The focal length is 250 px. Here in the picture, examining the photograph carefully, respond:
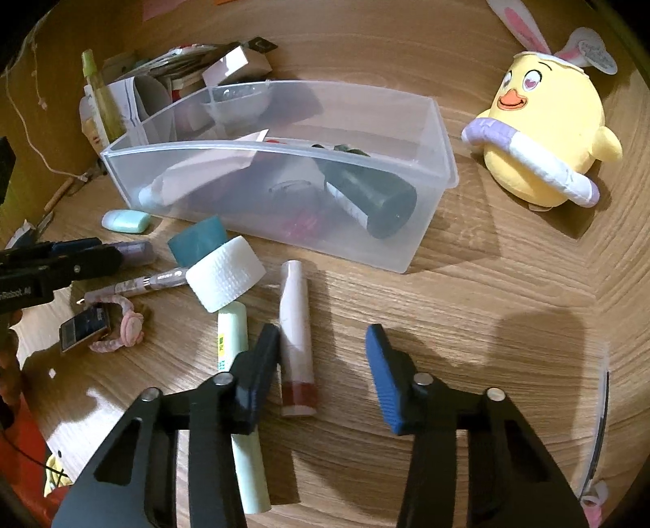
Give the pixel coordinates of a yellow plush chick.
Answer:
(544, 134)

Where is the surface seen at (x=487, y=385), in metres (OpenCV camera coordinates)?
(0.093, 0.064, 0.106)

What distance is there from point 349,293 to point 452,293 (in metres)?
0.066

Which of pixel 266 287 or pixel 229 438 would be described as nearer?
pixel 229 438

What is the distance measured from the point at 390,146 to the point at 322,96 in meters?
0.087

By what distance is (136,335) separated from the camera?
11.6cm

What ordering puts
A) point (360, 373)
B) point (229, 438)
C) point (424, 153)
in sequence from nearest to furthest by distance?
point (229, 438) → point (360, 373) → point (424, 153)

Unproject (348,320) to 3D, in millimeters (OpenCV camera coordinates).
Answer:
(16, 27, 135)

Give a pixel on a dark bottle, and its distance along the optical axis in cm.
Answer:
[372,195], 11.0 cm

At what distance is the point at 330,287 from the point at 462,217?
13.3cm

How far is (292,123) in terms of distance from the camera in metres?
0.242

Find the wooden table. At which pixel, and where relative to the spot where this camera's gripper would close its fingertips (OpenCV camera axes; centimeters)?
(467, 325), offset (8.7, -0.4, 0.0)

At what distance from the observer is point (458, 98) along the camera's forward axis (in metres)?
0.240

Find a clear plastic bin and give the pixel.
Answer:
(443,134)

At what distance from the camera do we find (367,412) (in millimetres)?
105

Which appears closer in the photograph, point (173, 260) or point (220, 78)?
point (173, 260)

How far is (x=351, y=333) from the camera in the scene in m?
0.130

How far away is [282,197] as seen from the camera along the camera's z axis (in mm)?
131

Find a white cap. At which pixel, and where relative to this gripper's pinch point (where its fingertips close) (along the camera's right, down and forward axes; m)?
(226, 273), offset (-0.046, -0.035, -0.016)

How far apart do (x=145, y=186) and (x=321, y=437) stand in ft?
0.701

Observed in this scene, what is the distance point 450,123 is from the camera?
10.76 inches

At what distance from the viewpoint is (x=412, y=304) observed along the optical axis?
140 millimetres
